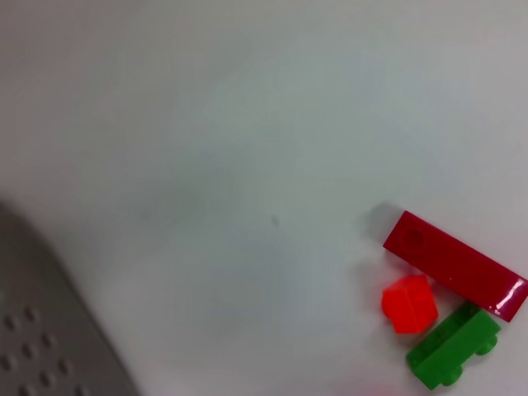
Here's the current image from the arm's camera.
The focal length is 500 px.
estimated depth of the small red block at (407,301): 17 centimeters
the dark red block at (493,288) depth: 17 centimeters
